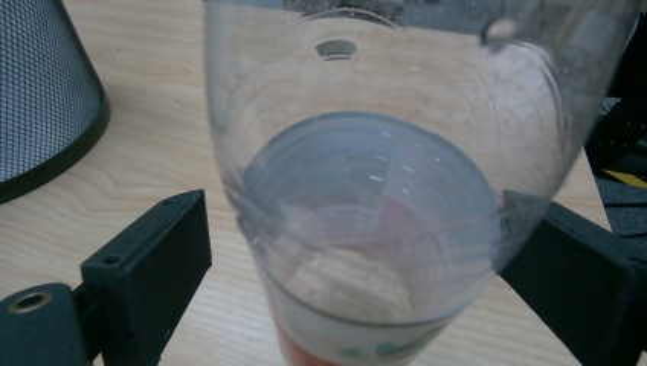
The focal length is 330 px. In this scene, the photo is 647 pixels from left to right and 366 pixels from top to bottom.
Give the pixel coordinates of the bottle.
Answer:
(382, 221)

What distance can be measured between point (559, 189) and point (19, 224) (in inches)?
15.67

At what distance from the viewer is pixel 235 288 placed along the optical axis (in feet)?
0.653

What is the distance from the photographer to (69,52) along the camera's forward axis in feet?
0.835

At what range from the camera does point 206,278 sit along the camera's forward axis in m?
0.203

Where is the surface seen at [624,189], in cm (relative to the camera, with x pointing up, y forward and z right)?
(-1.9, 103.8, 95.6)

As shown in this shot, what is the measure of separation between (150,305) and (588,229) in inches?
3.74

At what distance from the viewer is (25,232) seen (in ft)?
0.736

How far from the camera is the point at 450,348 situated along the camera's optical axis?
177 mm

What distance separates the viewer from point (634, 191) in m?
1.035

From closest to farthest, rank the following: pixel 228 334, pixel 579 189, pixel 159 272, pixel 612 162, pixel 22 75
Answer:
pixel 159 272
pixel 228 334
pixel 22 75
pixel 579 189
pixel 612 162

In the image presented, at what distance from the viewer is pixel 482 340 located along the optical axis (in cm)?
17.9

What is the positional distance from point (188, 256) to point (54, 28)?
0.262m

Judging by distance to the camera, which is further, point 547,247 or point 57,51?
point 57,51

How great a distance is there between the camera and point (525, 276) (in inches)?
3.35

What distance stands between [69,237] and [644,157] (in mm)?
1504

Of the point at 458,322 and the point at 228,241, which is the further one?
the point at 228,241

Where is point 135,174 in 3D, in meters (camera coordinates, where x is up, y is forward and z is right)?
(0.007, 0.260, -0.148)
